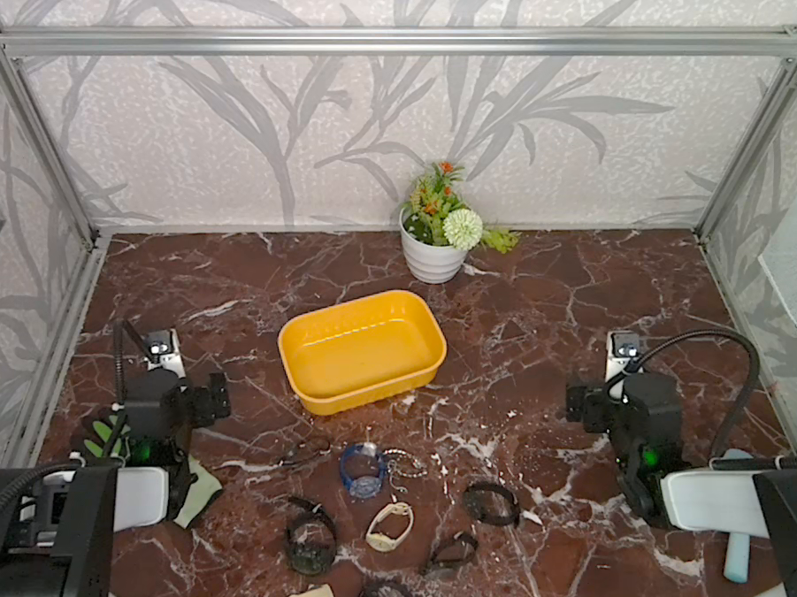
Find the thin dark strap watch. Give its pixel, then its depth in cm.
(456, 552), 85.6 cm
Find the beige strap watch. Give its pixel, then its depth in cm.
(394, 519), 88.3 cm
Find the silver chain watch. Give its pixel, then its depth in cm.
(407, 465), 92.8 cm
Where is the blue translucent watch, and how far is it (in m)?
(361, 487), 0.890 m
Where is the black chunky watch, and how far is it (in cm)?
(310, 536), 87.0 cm
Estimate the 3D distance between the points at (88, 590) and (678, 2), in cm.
102.3
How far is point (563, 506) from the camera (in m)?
0.895
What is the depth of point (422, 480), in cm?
92.2
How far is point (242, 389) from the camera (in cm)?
102.3
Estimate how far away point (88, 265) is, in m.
1.230
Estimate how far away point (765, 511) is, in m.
0.511
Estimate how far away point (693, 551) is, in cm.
86.2
